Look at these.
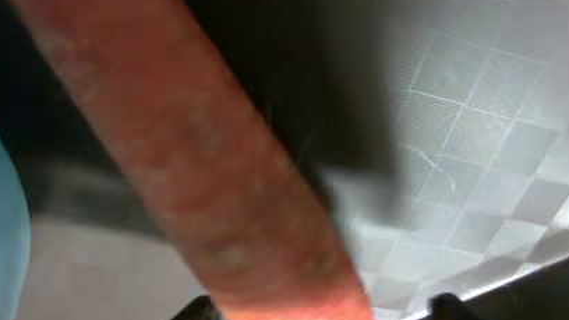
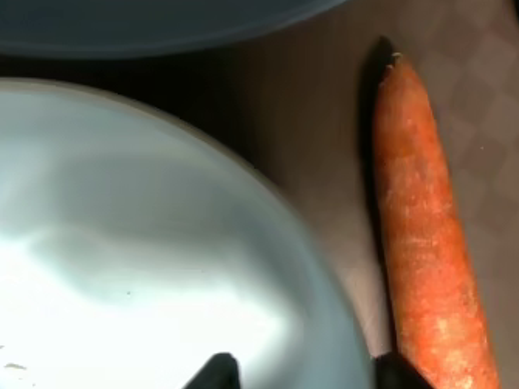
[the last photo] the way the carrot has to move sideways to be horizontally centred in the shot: left.
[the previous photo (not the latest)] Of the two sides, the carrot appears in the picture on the left.
